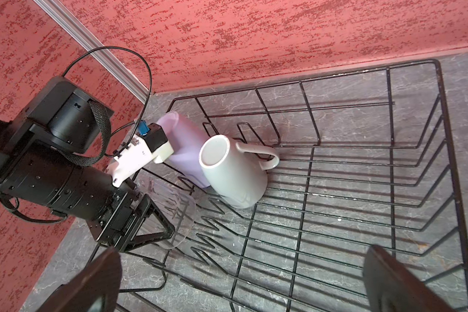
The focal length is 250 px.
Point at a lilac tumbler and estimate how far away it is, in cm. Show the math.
Location: (187, 137)
Endpoints: (172, 165), (201, 130)
Apparent size = sqrt((201 - 172)^2 + (165 - 130)^2) = 45 px
True size: about 7.4 cm
Depth = focal length * true size / apparent size = 250 * 7.4 / 45 = 41.1 cm
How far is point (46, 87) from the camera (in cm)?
26.4
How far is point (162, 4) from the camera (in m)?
0.56
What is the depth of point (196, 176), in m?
0.44
